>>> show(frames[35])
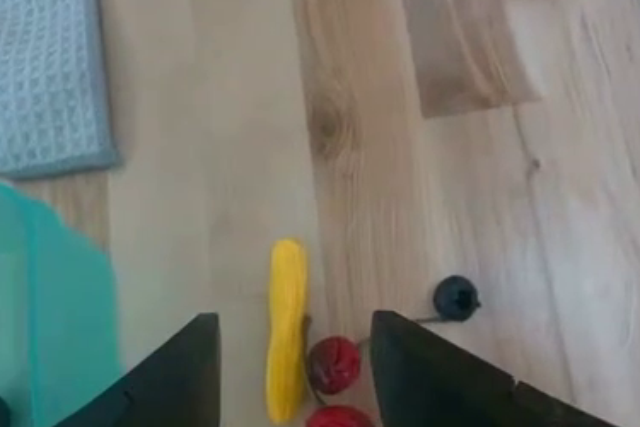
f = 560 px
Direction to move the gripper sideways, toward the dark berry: right.
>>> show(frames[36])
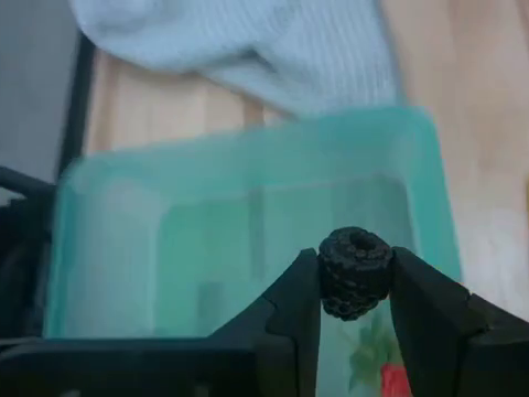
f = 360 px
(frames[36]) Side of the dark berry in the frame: right.
